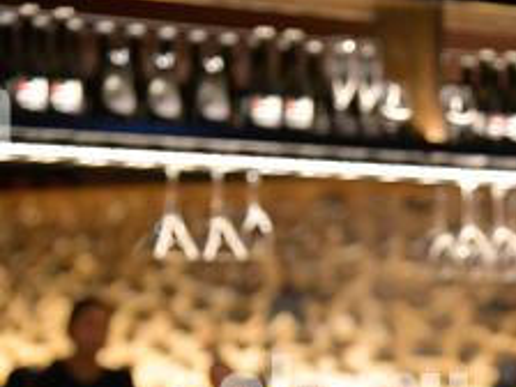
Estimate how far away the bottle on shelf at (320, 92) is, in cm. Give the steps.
Endpoints: (314, 39), (325, 134)
Physical span ≈ 25.8 cm
Span in the image = sqrt((325 - 314)^2 + (134 - 39)^2) = 96 px
Focal length ≈ 1820 px
Distance = focal length * physical span / span in the image = 1820 * 25.8 / 96 = 489.1 cm
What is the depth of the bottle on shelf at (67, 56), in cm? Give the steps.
Endpoints: (67, 9), (67, 115)
Physical span ≈ 26.6 cm
Span in the image = 115 - 9 = 106 px
Distance = focal length * physical span / span in the image = 1820 * 26.6 / 106 = 456.7 cm
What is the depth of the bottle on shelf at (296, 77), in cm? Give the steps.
Endpoints: (295, 33), (299, 132)
Physical span ≈ 26.5 cm
Span in the image = sqrt((299 - 295)^2 + (132 - 33)^2) = 99 px
Distance = focal length * physical span / span in the image = 1820 * 26.5 / 99 = 487.2 cm
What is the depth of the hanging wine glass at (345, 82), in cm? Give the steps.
Endpoints: (341, 40), (343, 124)
Physical span ≈ 22.2 cm
Span in the image = sqrt((343 - 341)^2 + (124 - 40)^2) = 84 px
Distance = focal length * physical span / span in the image = 1820 * 22.2 / 84 = 481.0 cm
